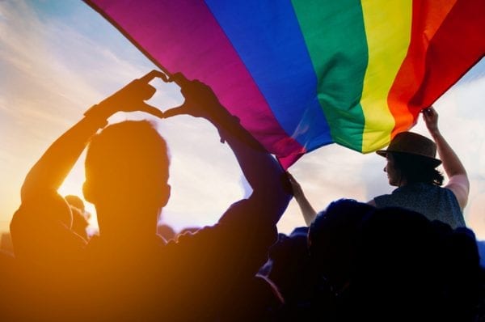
From where this photo was taken, how far away is the straw hat at 413,147?
=> 6.1 ft
